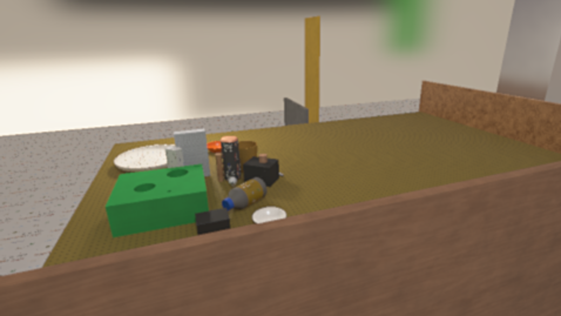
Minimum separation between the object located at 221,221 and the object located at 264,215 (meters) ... 0.053 m
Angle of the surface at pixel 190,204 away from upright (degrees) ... 0°
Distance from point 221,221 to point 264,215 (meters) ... 0.112 m
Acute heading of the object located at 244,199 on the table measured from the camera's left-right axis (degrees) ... 51°
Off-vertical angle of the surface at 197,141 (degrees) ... 0°
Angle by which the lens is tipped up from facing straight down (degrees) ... 69°
